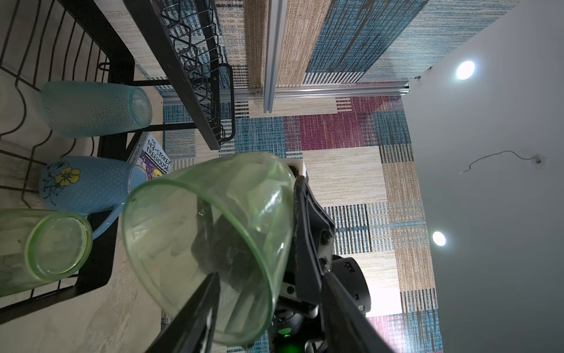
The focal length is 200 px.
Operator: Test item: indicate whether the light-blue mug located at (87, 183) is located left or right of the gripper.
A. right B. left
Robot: B
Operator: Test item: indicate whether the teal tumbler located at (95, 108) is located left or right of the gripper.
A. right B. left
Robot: B
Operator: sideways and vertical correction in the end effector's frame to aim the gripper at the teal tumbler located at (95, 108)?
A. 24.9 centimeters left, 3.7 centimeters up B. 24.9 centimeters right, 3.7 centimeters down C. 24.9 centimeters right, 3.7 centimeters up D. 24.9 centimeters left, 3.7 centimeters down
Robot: A
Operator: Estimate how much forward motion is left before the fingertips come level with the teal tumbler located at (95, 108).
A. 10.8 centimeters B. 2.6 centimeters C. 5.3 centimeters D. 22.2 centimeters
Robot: D
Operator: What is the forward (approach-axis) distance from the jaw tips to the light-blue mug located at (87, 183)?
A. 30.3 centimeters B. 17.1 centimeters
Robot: B
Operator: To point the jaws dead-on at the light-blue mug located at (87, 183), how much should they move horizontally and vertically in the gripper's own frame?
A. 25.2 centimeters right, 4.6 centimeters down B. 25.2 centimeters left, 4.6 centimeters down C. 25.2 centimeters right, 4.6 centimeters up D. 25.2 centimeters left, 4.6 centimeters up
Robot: B
